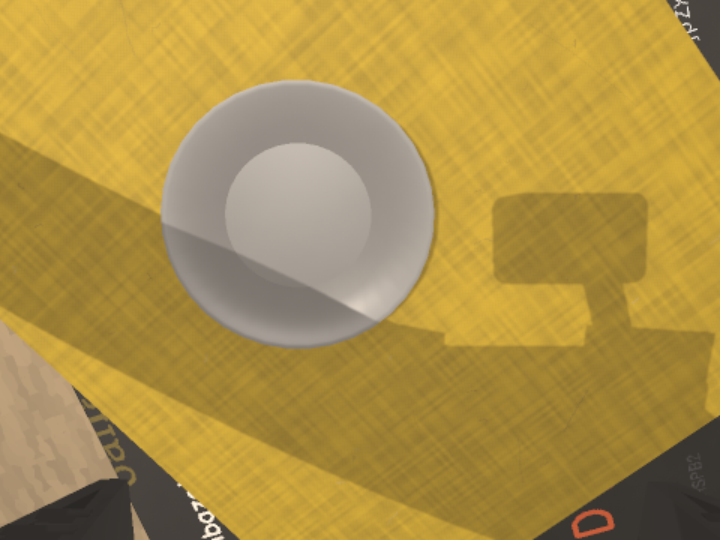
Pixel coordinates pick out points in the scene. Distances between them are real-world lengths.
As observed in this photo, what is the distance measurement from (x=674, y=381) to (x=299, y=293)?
0.763ft

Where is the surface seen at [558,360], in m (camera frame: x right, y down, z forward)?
(0.118, 0.054, 0.369)

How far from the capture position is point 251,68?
31.1cm

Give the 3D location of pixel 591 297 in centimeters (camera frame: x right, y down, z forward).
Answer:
(13.3, 1.6, 35.9)

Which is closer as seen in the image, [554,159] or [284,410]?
[554,159]

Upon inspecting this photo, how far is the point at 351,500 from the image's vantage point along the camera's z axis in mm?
389

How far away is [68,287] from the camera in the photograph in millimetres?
337

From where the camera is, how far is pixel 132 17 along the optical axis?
299 mm

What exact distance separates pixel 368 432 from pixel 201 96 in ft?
0.728

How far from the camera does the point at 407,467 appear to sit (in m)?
0.384

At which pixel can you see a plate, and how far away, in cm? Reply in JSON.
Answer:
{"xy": [297, 213], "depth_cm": 33.0}

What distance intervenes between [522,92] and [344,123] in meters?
0.096

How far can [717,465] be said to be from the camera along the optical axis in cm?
39.8

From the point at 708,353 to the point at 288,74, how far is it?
0.293m

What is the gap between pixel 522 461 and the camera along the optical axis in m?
0.388

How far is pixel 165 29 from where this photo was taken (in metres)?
0.302
